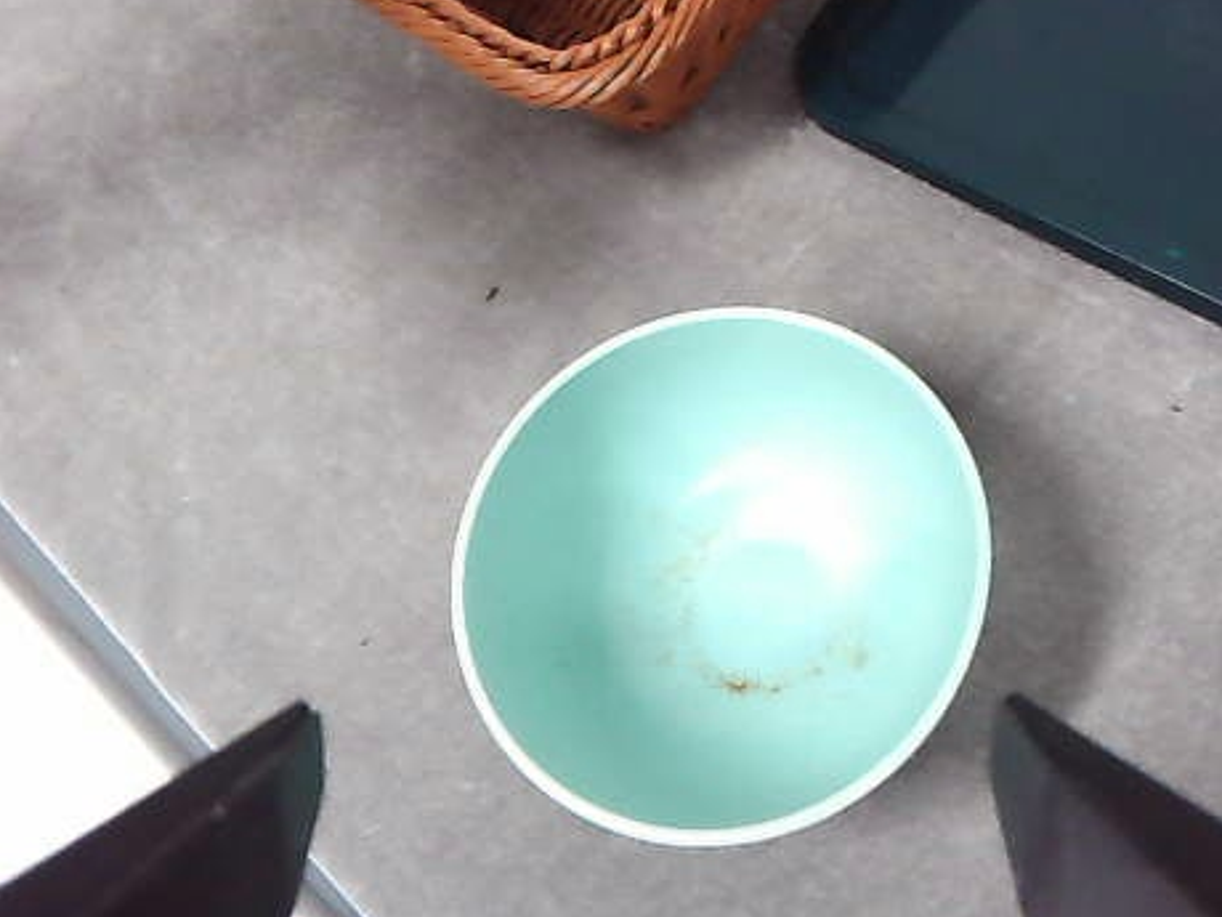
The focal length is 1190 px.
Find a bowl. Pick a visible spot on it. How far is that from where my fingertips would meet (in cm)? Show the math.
Where the fingertips would meet: at (665, 738), depth ≈ 12.3 cm
Bowl: at (713, 575), depth ≈ 31.6 cm
Ahead = object depth - fingertip depth = 31.6 - 12.3 = 19.3 cm
Right of the fingertips ≈ 1.4 cm
Down from the fingertips ≈ 0.3 cm
Distance = √(ahead² + right² + down²) = √(19.3² + 1.4² + 0.3²) = 19.4 cm
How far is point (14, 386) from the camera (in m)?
0.42
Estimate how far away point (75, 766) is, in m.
0.35
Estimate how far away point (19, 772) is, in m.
0.36
